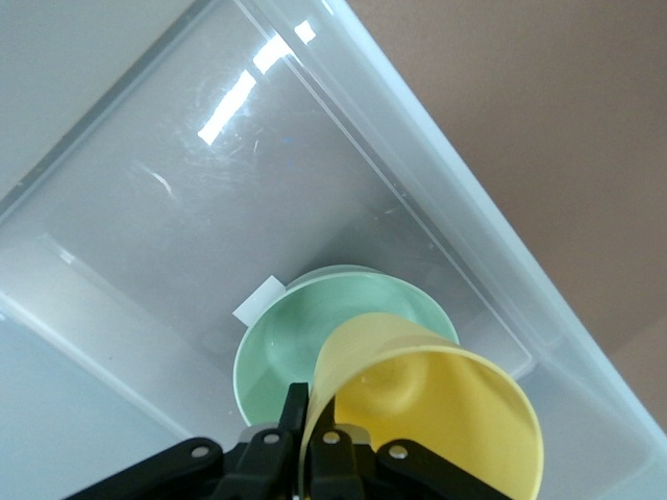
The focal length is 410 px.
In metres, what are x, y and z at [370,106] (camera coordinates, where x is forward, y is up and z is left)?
(0.215, 0.079, -0.018)

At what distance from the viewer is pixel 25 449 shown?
0.221 m

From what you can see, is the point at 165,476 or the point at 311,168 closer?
the point at 165,476

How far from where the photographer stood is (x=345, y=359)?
15.8 cm

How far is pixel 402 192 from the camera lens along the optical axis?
23.3 centimetres

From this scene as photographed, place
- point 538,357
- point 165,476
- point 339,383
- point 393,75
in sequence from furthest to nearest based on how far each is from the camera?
point 538,357, point 393,75, point 339,383, point 165,476

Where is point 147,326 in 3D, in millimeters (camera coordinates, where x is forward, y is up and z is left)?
(248, -45, 117)

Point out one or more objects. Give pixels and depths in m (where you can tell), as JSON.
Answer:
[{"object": "white label", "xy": [254, 303], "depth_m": 0.250}, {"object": "clear bin", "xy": [470, 229]}, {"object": "cup", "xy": [438, 416], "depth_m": 0.204}, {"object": "bowl", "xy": [276, 348], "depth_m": 0.249}]

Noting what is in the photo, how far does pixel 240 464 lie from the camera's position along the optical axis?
10.4cm

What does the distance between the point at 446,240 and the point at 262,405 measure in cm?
14.4

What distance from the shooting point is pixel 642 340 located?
279mm

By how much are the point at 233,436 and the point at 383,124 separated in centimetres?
23.0

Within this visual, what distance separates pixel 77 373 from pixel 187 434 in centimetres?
8.2

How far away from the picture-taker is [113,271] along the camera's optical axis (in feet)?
0.773

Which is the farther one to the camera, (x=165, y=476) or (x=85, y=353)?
(x=85, y=353)

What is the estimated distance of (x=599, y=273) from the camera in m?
0.259

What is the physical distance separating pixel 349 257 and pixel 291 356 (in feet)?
0.238

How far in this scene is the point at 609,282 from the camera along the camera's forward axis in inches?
10.32
